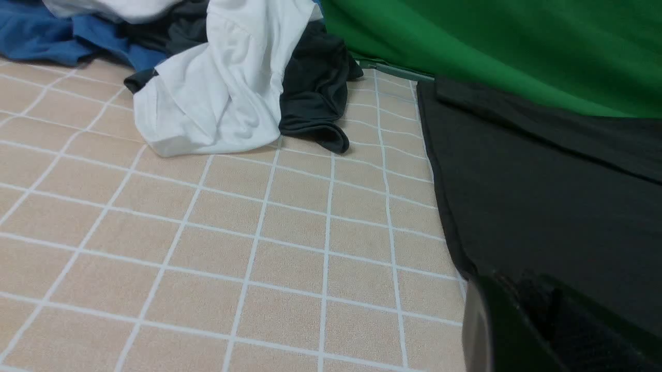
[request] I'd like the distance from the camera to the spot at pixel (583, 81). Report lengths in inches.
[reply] about 25.6 inches
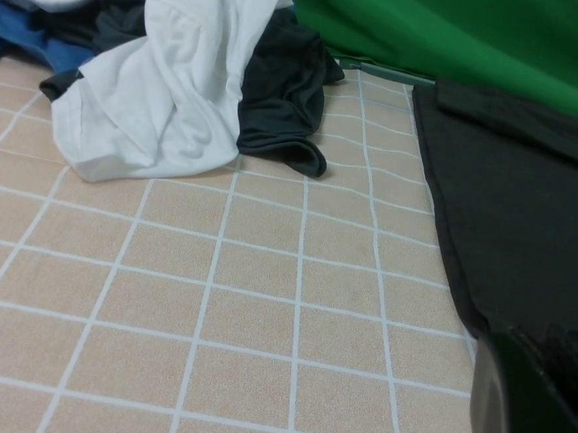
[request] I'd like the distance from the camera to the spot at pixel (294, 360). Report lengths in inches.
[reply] about 11.1 inches
